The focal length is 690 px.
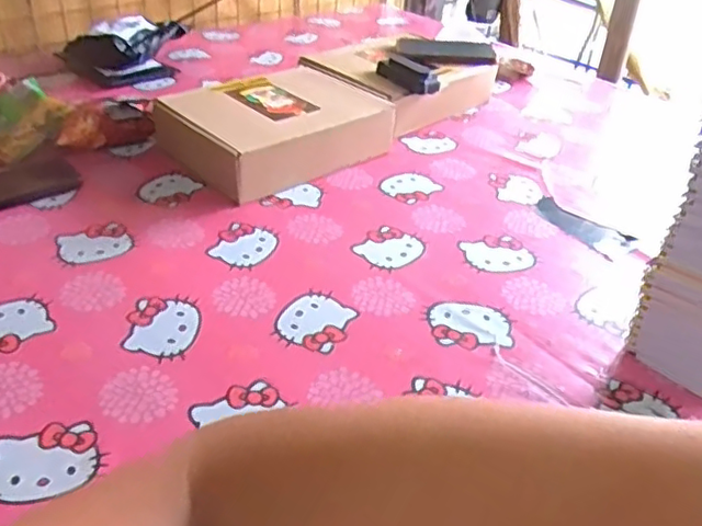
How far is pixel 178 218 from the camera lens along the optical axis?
0.808 m

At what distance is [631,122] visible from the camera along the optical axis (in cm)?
112.0

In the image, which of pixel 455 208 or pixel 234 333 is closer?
pixel 234 333

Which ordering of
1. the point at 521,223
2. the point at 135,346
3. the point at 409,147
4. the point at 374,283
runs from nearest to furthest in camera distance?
1. the point at 135,346
2. the point at 374,283
3. the point at 521,223
4. the point at 409,147

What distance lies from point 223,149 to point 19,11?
2.093 ft

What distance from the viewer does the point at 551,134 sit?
1.085m

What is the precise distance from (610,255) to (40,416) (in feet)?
2.031

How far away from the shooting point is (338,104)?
3.042 ft

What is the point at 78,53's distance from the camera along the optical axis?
1.128 m

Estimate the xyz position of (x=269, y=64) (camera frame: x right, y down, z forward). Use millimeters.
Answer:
(-156, -381, 1313)

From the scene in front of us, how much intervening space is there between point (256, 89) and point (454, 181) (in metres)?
0.306

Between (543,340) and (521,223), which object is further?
(521,223)

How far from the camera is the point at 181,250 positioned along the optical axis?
75.6 centimetres

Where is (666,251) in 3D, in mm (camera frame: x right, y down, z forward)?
(272, -10, 592)

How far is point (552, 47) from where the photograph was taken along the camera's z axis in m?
2.062

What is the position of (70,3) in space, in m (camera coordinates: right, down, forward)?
(-0.507, -0.470, 1.242)

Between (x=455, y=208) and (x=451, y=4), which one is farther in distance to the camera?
(x=451, y=4)

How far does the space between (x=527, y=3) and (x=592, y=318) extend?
1.557 metres

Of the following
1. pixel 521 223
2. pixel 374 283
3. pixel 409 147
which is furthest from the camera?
pixel 409 147

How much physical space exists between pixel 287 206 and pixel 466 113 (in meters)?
0.423

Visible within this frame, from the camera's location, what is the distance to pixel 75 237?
76.5cm

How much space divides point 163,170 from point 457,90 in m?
0.477

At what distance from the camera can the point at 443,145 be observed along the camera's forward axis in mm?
1031
